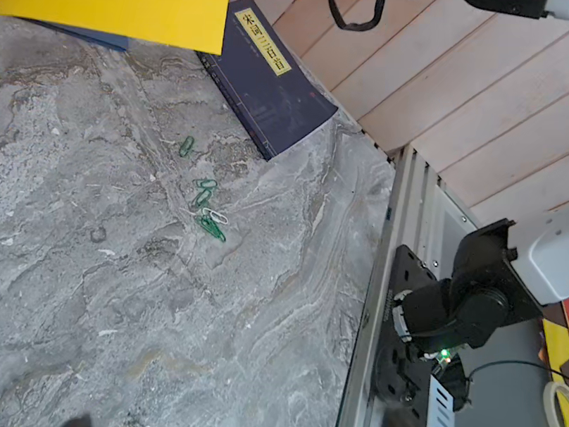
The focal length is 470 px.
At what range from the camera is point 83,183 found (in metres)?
0.347

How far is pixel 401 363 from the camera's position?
50.2 cm

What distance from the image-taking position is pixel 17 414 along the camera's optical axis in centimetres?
26.5

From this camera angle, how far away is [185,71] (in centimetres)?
47.6

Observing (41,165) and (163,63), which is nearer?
(41,165)

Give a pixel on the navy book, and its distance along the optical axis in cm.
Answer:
(270, 82), 54.3 cm

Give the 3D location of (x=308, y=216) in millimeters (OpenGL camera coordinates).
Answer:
(22, -2, -516)

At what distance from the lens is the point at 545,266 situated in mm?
439

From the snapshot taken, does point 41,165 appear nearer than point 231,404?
Yes

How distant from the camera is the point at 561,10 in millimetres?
333

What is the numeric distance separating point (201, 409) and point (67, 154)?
20.0 cm

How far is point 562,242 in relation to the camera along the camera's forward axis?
1.396ft

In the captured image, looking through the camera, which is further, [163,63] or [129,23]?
[163,63]

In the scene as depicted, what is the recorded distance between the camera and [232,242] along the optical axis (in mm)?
426

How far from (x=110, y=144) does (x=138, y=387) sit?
0.582ft

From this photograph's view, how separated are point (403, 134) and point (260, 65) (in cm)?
29.6

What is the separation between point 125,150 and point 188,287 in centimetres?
11.9

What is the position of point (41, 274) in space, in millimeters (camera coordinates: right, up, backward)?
(-160, -37, -301)
